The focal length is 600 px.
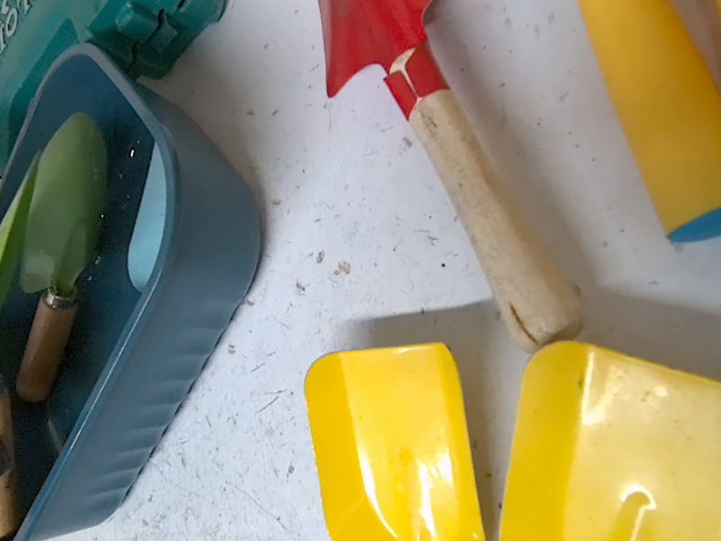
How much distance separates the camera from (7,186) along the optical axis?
32.6 centimetres

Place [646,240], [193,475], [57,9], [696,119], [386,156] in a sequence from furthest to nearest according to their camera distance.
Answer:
[57,9] > [193,475] > [386,156] > [646,240] > [696,119]

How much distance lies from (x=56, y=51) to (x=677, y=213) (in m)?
0.341

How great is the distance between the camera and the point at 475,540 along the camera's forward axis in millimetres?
197

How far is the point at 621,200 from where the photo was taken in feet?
0.663

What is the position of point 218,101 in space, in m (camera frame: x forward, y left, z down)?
(0.325, 0.078, -0.085)

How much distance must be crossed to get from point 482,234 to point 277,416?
0.418 ft

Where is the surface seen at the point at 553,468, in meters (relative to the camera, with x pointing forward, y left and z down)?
(0.186, -0.057, 0.056)

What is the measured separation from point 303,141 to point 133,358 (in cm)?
12.1

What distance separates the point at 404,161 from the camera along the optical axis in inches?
9.88

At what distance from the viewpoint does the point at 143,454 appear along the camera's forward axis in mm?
305

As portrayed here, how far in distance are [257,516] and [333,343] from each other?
8.6cm

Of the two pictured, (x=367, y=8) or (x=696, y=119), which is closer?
(x=696, y=119)

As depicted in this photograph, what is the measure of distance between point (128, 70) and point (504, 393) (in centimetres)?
26.6

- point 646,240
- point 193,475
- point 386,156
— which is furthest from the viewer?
point 193,475

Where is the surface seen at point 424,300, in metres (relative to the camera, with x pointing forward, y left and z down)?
(0.237, -0.023, 0.011)

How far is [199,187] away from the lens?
25.2 centimetres

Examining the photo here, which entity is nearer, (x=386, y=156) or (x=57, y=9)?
(x=386, y=156)

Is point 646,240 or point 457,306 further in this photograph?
point 457,306

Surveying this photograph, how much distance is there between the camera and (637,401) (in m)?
0.173

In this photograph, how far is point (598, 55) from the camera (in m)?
0.194

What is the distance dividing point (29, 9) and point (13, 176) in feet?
0.357

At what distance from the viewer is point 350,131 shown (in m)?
0.270
